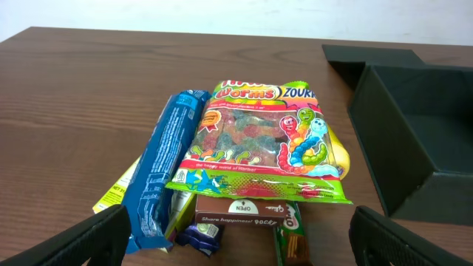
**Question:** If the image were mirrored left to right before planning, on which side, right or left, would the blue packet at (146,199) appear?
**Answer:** right

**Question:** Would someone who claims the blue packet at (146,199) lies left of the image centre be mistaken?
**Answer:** no

